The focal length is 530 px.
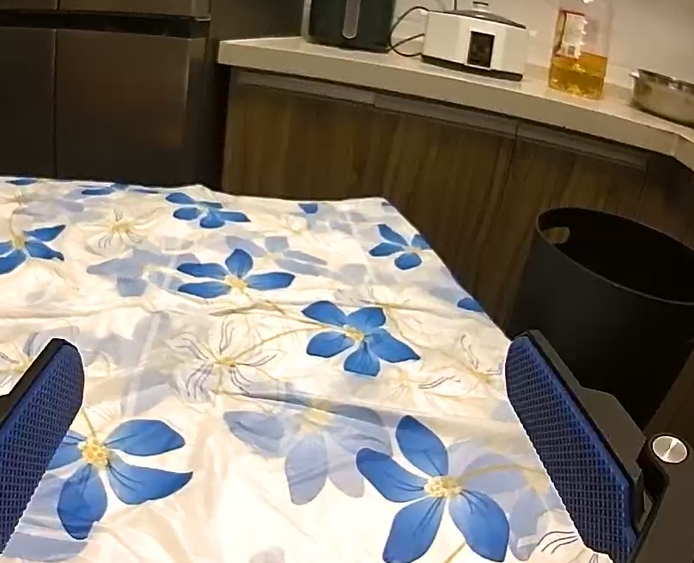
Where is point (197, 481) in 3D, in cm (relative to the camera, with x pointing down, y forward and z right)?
(11.4, 27.0, -8.0)

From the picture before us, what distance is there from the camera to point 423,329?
1.477ft

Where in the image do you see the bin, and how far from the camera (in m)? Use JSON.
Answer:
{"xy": [616, 300], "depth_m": 0.410}

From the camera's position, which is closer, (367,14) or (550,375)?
(550,375)

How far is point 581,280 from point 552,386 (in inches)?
14.66

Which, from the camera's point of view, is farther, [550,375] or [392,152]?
[392,152]

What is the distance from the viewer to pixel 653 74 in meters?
1.15

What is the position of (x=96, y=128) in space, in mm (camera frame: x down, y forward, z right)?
(-324, 1014, -546)

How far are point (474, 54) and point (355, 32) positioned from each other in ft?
0.99

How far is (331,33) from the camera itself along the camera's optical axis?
47.33 inches

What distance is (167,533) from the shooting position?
0.24m

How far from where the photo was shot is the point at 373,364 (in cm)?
39.0

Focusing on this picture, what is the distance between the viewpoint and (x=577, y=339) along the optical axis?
446mm

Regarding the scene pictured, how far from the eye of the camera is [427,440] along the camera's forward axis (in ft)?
1.08

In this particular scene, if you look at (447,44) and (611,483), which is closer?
(611,483)

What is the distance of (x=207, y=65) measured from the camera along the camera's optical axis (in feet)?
3.21

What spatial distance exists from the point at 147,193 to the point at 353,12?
2.747ft

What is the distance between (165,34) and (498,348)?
0.85 metres
